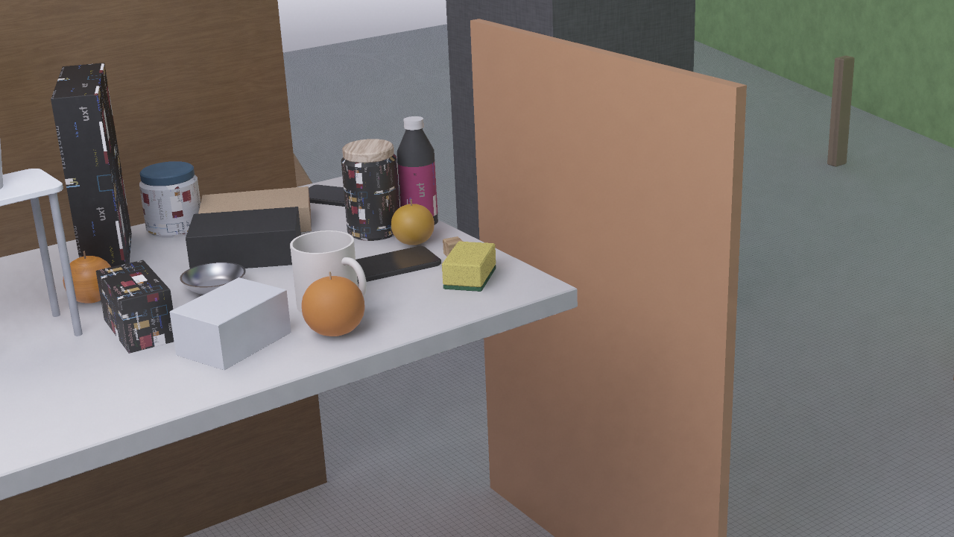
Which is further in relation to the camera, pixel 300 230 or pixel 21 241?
pixel 21 241

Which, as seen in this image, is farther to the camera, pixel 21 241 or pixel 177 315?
pixel 21 241

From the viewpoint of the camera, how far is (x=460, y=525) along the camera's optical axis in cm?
248.7

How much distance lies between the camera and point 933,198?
413.6 centimetres

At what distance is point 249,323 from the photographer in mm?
1503

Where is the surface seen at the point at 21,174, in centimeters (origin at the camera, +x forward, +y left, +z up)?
(156.2, 58.0, 11.9)

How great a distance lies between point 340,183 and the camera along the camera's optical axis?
212.4 cm

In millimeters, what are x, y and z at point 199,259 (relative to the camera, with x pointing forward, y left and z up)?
(1769, 401, 12)

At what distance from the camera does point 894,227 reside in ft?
12.81

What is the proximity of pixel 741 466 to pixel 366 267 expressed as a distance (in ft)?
4.06

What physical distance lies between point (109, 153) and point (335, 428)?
1.28 meters

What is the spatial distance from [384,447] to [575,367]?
2.343ft

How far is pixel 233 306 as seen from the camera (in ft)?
4.94

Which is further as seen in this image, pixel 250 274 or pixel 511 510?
pixel 511 510

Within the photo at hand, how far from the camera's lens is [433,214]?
75.13 inches

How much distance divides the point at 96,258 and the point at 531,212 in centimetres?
82.8

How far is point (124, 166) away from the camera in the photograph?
2187mm
